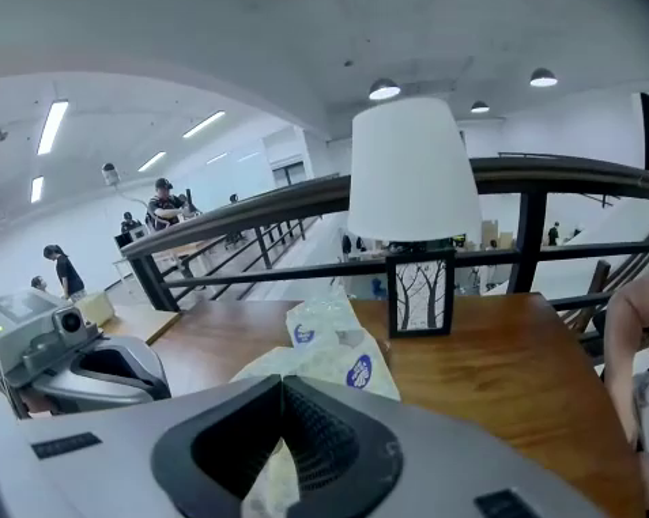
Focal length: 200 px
closer one (the spot at x=347, y=431, the spot at x=422, y=318): the spot at x=347, y=431
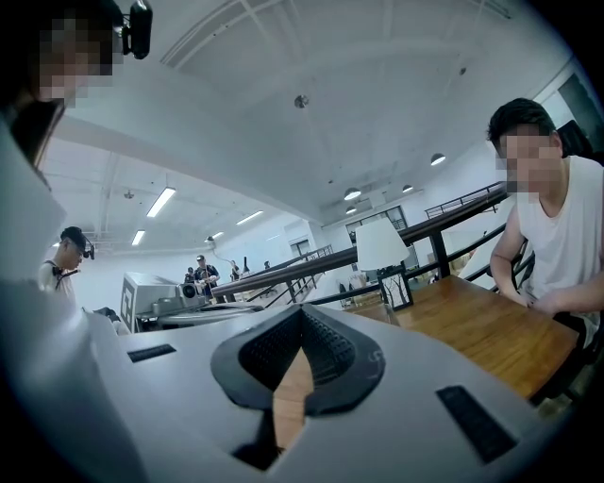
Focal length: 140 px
closer one (the spot at x=368, y=257, the spot at x=426, y=228): the spot at x=368, y=257
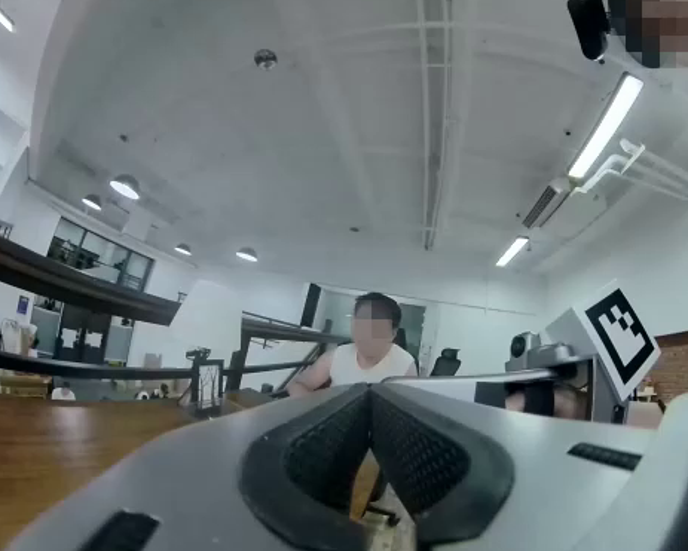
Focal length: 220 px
closer one (the spot at x=352, y=250, the spot at x=485, y=83): the spot at x=485, y=83
